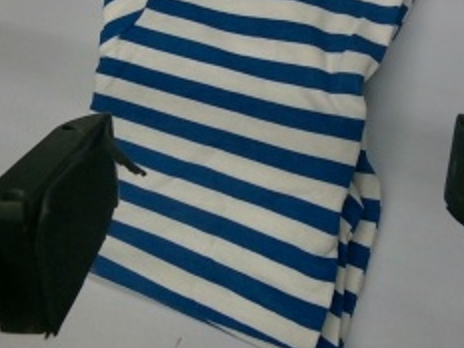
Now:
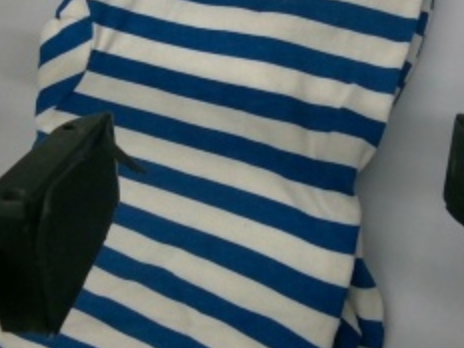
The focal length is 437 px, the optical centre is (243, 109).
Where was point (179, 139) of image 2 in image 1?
[220, 63]
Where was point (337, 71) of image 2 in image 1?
[349, 8]
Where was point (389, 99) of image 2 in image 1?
[389, 29]
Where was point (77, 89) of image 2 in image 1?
[137, 22]
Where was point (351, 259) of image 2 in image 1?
[357, 145]
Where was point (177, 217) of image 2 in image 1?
[216, 124]
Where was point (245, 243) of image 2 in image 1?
[272, 141]
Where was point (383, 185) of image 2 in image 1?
[382, 101]
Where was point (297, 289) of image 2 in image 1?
[313, 170]
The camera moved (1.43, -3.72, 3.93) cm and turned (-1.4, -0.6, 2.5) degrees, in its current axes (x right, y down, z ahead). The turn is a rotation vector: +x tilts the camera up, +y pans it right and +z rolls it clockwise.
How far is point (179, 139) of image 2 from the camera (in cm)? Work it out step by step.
Same point in image 1: (220, 63)
Lens distortion: small
With the camera's turn undone = (220, 63) rotated by (1.4, 0.6, -2.5) degrees = (222, 53)
Disparity in y = 53 - 139 = -86 px
Pixels from centre = 53 - 109 = -56 px
Depth = (focal length * move down - pixels from centre * move ahead) / disparity = (437 * (-3.72) - (-56) * 3.93) / (-86) = (-1625.64 - (-220.08)) / (-86) = -1405.56 / (-86) = 16.3 cm
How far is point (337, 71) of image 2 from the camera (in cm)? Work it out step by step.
Same point in image 1: (349, 8)
Lens distortion: small
With the camera's turn undone = (349, 8) rotated by (1.4, 0.6, -2.5) degrees = (350, -8)
Disparity in y = -8 - 71 = -79 px
Pixels from centre = -8 - 109 = -117 px
Depth = (focal length * move down - pixels from centre * move ahead) / disparity = (437 * (-3.72) - (-117) * 3.93) / (-79) = (-1625.64 - (-459.81)) / (-79) = -1165.83 / (-79) = 14.8 cm
